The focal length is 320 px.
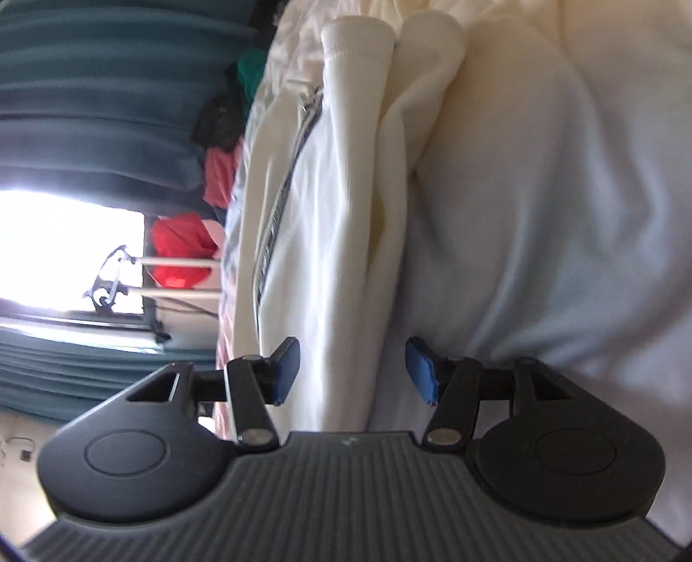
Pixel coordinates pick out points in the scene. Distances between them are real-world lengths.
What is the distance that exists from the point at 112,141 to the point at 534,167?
5.242 feet

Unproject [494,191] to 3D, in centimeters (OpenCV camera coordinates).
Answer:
(5.6, -3.1, 11.7)

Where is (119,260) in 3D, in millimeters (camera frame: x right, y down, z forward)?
(-909, -37, 1018)

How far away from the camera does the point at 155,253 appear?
44.29 inches

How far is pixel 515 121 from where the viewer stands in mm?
107

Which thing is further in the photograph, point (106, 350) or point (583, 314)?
point (106, 350)

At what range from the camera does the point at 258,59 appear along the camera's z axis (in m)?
0.83

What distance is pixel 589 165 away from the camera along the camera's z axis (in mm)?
83

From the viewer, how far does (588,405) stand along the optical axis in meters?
0.06

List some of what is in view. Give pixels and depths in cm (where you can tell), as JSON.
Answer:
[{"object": "rack", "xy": [180, 294], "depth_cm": 103.1}, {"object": "red garment", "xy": [181, 250], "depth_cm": 115.4}, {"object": "sweatpants", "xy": [337, 215]}, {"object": "curtains", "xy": [87, 108]}]

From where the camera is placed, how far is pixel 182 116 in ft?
3.92

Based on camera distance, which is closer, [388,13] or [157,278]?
[388,13]

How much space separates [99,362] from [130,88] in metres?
1.47

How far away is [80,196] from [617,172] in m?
1.71

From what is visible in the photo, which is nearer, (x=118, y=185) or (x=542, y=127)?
(x=542, y=127)

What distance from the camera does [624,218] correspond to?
0.07 m

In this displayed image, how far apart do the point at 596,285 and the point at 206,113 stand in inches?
56.63

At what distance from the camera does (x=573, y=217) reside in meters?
0.09
